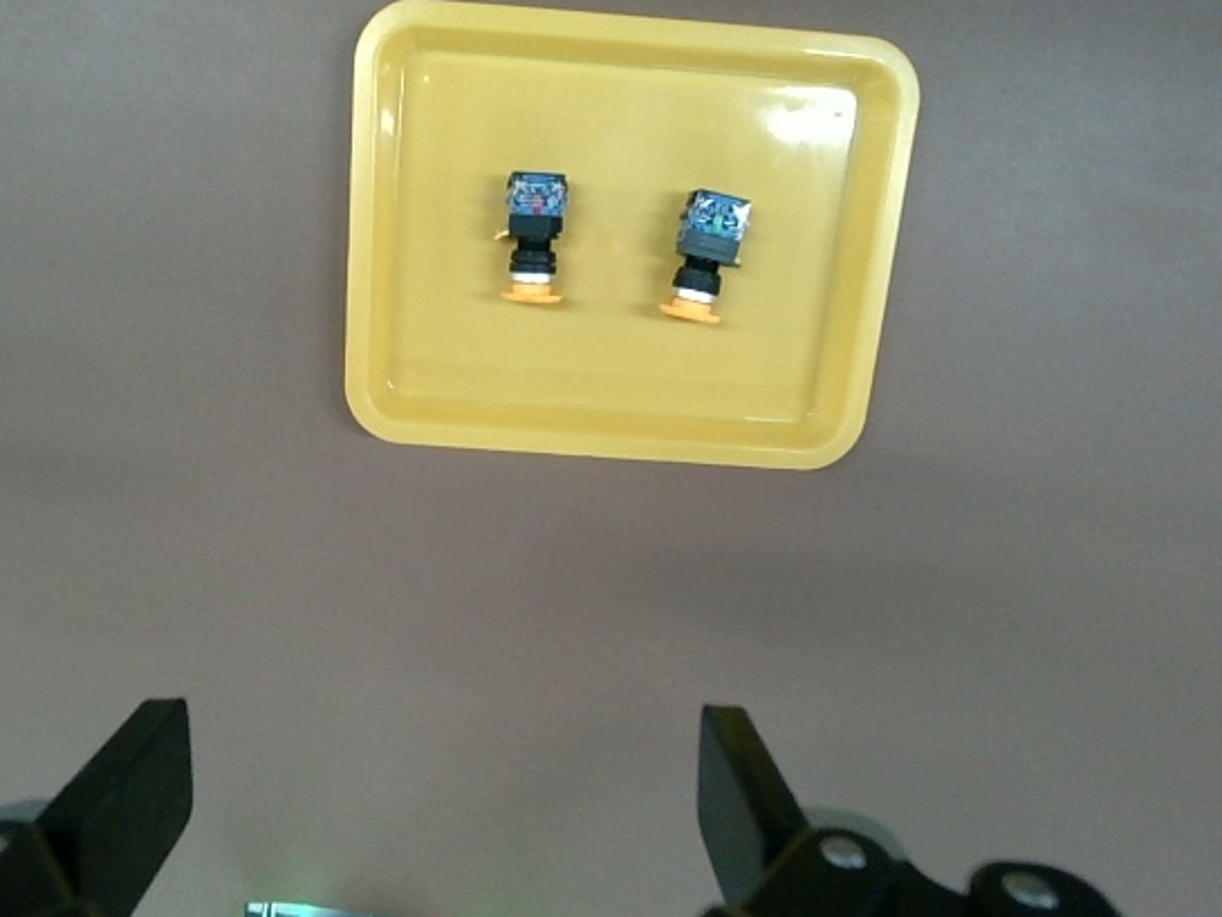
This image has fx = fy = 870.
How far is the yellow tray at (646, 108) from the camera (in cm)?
53.2
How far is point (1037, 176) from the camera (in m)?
0.545
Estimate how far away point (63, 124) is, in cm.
53.3
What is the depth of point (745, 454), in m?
0.561
